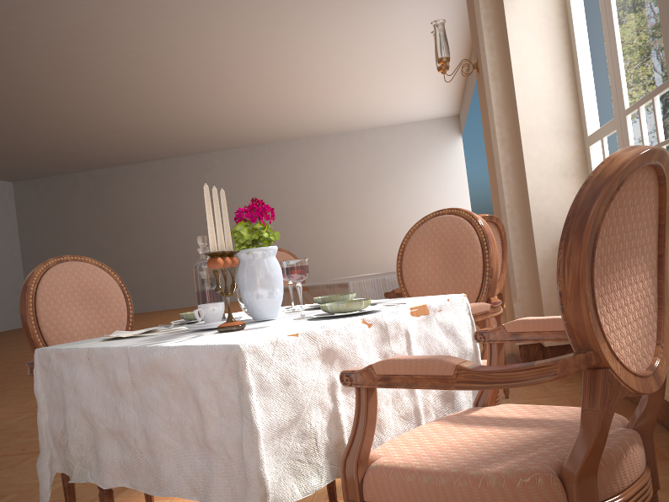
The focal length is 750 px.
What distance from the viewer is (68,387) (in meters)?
1.72

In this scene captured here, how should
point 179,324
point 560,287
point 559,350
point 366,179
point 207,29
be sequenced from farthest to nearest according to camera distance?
point 366,179 > point 207,29 > point 559,350 > point 179,324 > point 560,287

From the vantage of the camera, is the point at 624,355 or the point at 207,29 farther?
the point at 207,29

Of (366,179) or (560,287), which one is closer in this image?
(560,287)

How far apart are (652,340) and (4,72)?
10.9 m

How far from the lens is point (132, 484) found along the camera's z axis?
158 cm

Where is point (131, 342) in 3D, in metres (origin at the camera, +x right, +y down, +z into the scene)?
(-0.45, 0.20, 1.66)

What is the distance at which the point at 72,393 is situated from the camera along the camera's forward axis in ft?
5.61

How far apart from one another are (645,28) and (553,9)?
1.48 m

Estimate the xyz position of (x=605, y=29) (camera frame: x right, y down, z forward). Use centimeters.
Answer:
(129, -106, 359)

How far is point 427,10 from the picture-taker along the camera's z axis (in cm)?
1019

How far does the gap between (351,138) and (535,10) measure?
14.9 metres

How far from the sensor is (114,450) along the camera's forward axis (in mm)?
1620

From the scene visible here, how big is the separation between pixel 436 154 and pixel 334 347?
1784 cm

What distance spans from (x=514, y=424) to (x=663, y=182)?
550mm

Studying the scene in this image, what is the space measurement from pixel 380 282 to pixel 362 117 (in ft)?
45.8

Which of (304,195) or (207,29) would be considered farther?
(304,195)

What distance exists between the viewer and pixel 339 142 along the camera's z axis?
19267mm

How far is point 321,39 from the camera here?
1087 cm

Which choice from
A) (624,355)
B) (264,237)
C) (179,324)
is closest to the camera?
(624,355)

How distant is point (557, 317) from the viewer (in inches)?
63.1

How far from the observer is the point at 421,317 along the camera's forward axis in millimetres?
1747

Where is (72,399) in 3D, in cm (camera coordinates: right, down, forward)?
(-60, 34, 171)
